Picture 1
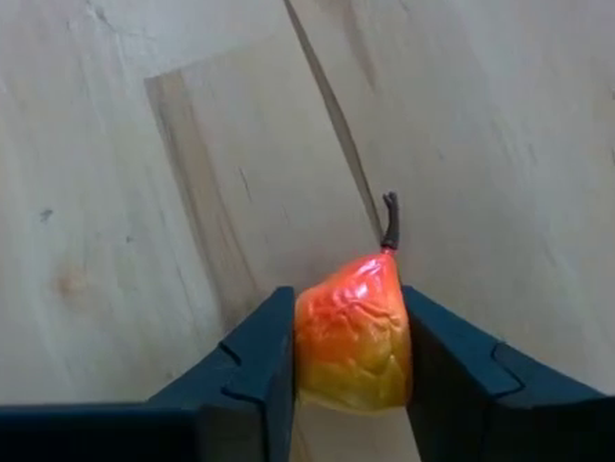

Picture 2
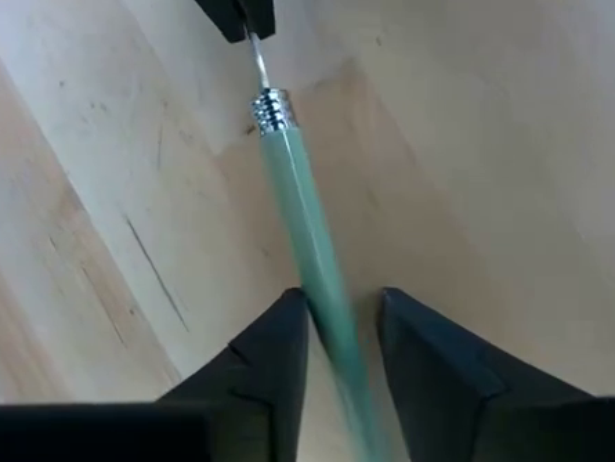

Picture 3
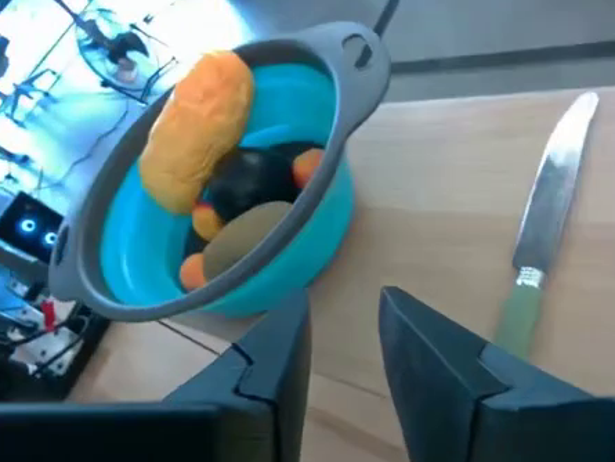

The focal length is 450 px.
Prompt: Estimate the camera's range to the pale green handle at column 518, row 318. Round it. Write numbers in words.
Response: twenty centimetres

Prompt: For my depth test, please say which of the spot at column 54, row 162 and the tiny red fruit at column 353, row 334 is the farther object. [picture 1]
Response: the spot at column 54, row 162

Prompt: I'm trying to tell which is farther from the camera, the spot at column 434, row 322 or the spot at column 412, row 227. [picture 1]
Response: the spot at column 412, row 227

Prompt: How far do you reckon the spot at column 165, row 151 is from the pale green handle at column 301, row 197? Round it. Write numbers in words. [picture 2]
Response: four centimetres

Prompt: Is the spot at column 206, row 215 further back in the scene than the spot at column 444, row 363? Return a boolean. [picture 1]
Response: true

